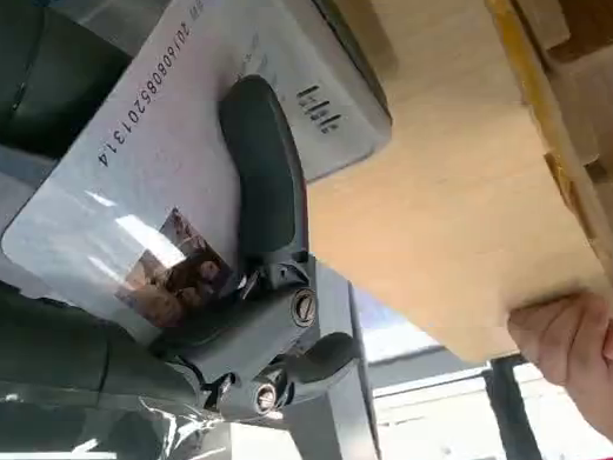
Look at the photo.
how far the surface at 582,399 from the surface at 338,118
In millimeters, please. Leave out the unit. 414
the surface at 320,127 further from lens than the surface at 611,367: no
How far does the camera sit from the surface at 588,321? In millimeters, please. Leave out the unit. 407
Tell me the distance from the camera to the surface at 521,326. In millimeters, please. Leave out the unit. 446
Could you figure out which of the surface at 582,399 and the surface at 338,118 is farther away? surface at 582,399
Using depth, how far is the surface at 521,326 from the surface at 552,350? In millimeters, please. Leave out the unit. 33
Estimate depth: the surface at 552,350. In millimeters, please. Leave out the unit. 419
